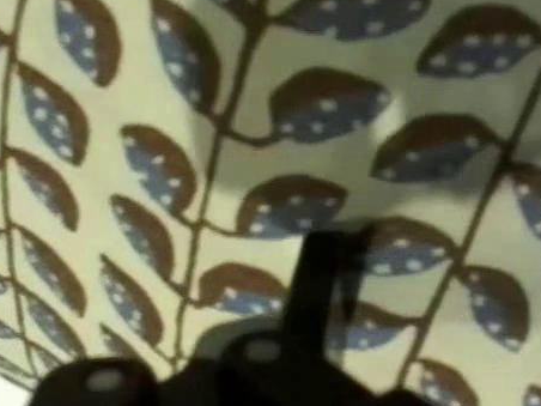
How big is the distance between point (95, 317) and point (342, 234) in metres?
0.072

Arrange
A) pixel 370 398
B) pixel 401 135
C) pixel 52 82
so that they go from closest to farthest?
pixel 370 398
pixel 401 135
pixel 52 82

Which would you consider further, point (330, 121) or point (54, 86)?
point (54, 86)

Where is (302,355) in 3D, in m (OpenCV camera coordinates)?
(0.004, 0.020, 0.117)

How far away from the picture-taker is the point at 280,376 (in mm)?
112

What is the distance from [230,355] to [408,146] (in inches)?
2.05

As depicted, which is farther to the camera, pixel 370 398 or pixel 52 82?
pixel 52 82

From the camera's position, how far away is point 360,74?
0.144 m

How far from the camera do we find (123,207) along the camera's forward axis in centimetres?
18.0

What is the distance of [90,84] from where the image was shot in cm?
16.7

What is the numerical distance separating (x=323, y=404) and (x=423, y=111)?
5.9cm

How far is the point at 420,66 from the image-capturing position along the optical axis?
0.463ft

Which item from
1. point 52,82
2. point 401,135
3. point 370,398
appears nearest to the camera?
point 370,398

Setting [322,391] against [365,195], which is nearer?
[322,391]

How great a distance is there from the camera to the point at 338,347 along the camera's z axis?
145mm

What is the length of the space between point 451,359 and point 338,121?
0.052 meters

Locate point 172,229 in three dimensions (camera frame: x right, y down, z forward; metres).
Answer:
(-0.018, 0.005, 0.175)

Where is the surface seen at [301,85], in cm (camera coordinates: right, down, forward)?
(0.5, -2.0, 14.8)

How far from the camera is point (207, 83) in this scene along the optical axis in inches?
6.04

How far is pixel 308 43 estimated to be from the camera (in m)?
0.144

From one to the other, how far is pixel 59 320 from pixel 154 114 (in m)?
0.071

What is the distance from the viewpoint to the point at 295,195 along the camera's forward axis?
0.160 m

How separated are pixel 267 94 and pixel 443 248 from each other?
4.2cm
